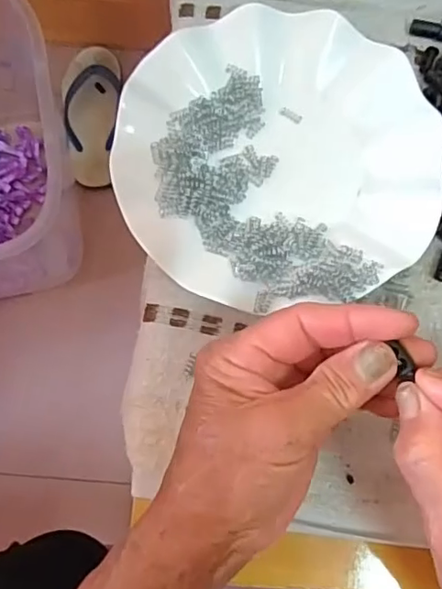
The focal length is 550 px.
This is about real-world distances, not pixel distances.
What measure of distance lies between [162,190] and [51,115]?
14.25 inches

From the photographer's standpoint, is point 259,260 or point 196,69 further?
point 196,69

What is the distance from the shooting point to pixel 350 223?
12.67 inches

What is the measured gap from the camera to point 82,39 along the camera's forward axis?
3.055 feet

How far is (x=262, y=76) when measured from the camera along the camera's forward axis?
34.6 cm

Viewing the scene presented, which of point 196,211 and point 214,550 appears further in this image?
point 196,211

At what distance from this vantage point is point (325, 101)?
0.340 meters

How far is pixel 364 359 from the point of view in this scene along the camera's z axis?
0.228 m

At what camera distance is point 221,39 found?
338 mm

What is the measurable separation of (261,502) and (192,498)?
0.091 feet

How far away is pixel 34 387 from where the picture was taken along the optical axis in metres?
0.849

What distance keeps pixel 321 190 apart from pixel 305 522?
0.190 m

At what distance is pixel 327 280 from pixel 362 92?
0.125m

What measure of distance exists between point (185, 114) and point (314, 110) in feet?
0.260

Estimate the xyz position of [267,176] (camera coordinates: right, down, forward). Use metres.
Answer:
(0.028, -0.070, 0.331)

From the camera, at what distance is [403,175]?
32.4 centimetres

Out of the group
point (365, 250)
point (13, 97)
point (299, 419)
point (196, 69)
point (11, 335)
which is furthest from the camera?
point (13, 97)

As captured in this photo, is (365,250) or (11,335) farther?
(11,335)

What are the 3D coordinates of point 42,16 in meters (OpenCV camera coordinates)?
(-0.273, -0.427, 0.856)

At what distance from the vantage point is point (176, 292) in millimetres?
319

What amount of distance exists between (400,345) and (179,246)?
13.5cm

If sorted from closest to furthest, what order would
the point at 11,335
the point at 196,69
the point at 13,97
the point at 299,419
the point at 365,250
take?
the point at 299,419, the point at 365,250, the point at 196,69, the point at 11,335, the point at 13,97

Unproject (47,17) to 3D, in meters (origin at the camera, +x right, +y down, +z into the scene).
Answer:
(-0.269, -0.428, 0.863)
